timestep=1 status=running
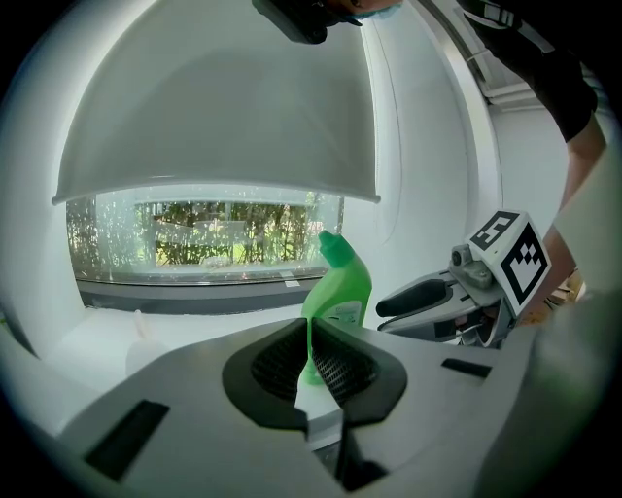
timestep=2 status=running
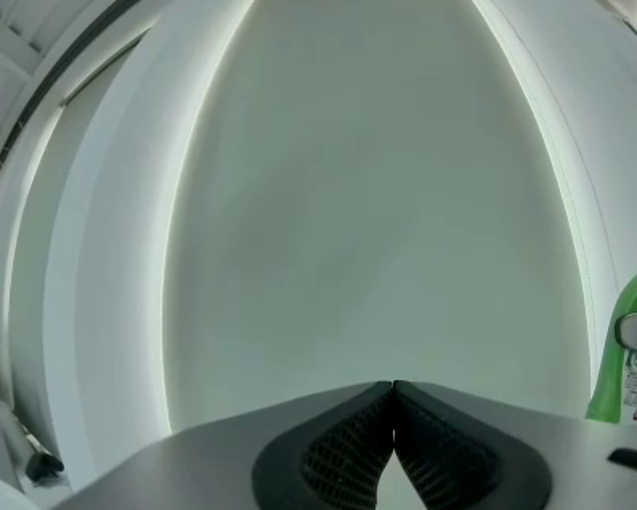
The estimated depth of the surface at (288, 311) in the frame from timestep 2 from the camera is 40.0 cm.
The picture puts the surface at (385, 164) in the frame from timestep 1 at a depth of 32.5 cm.
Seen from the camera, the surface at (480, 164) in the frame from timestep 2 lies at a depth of 33.5 cm.
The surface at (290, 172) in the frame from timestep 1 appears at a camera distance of 25.0 cm.
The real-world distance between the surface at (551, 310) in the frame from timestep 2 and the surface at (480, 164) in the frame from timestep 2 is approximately 27.2 cm.
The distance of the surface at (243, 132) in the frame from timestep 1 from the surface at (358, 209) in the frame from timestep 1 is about 36.6 cm.
